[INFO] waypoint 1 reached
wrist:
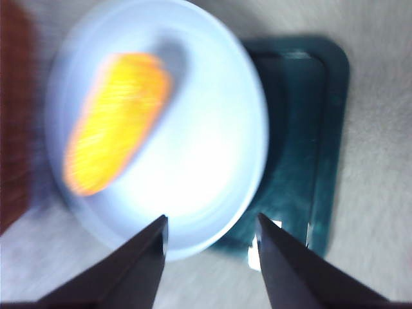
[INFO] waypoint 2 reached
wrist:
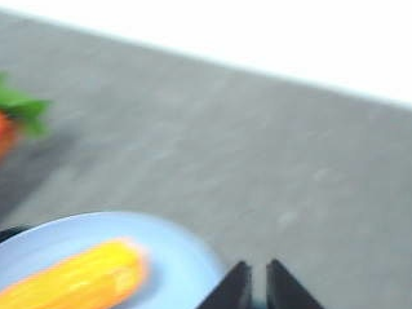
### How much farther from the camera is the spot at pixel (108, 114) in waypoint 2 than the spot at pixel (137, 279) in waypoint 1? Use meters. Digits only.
0.594

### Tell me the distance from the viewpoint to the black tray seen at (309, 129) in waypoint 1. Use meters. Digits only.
0.193

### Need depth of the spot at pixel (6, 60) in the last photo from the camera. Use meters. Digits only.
0.768

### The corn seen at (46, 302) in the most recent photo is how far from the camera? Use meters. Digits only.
0.406

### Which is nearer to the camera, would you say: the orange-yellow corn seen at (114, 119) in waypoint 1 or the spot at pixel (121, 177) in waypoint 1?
orange-yellow corn seen at (114, 119) in waypoint 1

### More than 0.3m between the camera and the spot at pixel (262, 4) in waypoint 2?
Yep.

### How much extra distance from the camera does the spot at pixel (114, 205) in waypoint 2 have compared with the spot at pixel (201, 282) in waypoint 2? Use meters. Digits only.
0.089

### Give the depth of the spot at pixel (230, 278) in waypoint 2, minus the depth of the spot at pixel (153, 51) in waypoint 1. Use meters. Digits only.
-0.127

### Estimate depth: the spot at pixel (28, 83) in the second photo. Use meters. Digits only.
0.726

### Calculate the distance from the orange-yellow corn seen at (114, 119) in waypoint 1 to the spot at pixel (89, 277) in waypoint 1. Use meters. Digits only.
0.151

